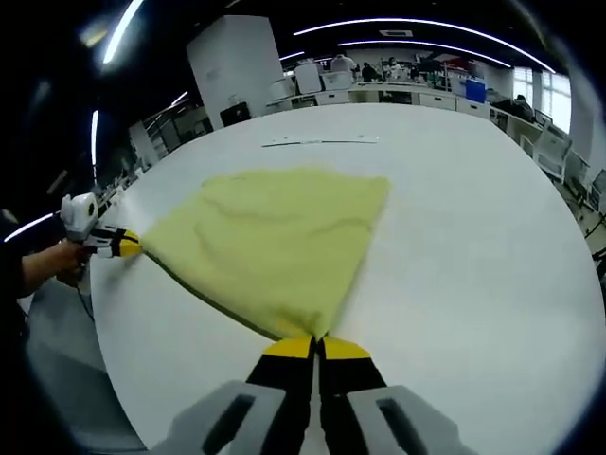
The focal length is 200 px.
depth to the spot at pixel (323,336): 11 centimetres.
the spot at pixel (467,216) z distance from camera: 17 centimetres.
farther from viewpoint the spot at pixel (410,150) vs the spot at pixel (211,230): The spot at pixel (410,150).
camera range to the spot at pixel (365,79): 378 centimetres.
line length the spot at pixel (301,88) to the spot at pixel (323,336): 261 centimetres.
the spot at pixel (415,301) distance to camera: 13 centimetres.
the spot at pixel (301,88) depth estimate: 187 centimetres.
